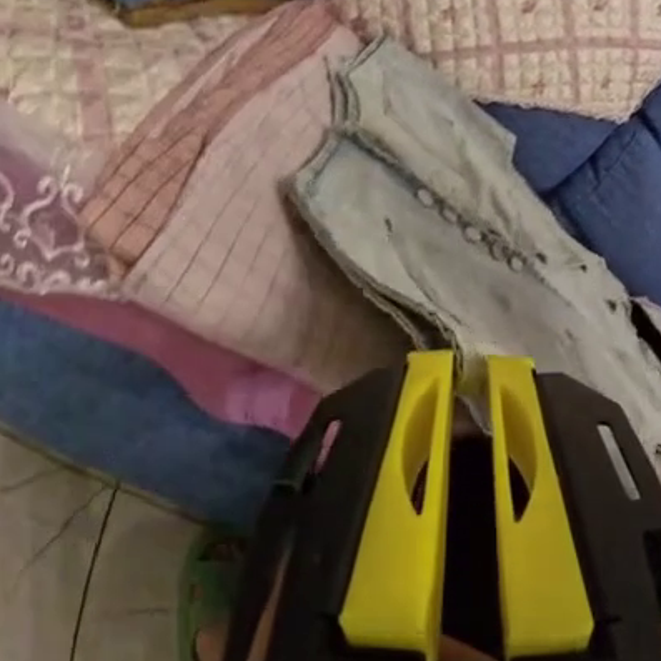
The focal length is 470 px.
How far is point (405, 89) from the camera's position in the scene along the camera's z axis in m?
0.963

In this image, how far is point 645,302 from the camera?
132.0cm

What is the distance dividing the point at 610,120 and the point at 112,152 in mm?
1259

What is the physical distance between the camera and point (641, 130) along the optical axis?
44.21 inches

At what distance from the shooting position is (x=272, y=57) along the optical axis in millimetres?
676

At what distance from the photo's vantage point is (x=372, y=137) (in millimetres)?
672

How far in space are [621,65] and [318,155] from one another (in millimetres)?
1000

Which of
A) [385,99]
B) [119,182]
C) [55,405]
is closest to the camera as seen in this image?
[119,182]

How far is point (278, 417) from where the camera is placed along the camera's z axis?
1.557 ft

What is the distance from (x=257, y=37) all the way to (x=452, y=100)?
543 mm

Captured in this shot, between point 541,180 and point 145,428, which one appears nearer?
point 145,428

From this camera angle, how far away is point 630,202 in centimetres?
117.3

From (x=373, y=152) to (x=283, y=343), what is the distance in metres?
0.376

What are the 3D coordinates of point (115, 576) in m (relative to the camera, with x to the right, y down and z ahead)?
(-0.480, 0.487, 0.876)

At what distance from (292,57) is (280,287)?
495mm

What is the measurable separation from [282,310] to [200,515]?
730 millimetres

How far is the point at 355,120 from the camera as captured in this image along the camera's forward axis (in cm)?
68.2

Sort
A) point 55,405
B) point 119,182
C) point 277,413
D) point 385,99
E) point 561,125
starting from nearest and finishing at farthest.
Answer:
point 119,182
point 277,413
point 55,405
point 385,99
point 561,125

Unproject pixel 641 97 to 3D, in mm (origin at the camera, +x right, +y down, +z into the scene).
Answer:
(840, -702, 1050)

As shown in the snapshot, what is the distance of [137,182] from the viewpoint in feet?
1.283

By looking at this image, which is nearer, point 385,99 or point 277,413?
point 277,413

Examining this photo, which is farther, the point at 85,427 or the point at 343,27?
the point at 343,27

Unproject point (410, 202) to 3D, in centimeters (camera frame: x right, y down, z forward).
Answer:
(10.9, -18.5, 65.9)
